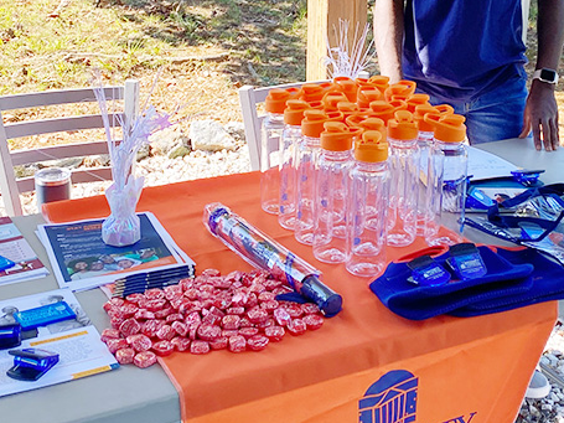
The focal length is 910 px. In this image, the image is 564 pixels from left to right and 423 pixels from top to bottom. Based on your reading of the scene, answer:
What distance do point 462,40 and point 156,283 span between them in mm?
1298

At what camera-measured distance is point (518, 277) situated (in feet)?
5.27

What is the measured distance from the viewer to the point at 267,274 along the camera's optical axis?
168 cm

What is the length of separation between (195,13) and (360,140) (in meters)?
4.86

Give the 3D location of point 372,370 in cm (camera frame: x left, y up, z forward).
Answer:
(-15, -26, 149)

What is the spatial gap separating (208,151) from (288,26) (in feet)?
5.74

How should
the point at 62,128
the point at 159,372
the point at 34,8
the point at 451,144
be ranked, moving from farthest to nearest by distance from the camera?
the point at 34,8 > the point at 62,128 > the point at 451,144 > the point at 159,372

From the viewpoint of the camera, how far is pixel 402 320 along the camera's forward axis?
1.55 meters

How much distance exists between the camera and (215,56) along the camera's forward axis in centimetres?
579

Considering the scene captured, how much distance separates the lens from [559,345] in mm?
3157

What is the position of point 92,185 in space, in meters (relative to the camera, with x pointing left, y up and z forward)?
(0.91, 0.13, 4.43)

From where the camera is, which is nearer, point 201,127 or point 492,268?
point 492,268

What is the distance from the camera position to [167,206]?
2052mm

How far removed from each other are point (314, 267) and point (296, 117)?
295 mm

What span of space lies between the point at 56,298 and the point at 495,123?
1487 mm

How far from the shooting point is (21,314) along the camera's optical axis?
5.08 ft

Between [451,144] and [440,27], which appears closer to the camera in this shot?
[451,144]

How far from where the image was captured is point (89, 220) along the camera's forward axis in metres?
1.97

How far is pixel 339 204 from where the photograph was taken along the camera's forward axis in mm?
1796

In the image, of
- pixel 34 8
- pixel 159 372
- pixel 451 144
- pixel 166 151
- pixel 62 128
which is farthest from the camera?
pixel 34 8

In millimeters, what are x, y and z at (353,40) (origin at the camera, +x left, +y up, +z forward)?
(-243, 580, 3039)

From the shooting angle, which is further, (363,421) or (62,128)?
(62,128)

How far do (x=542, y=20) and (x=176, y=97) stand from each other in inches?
120
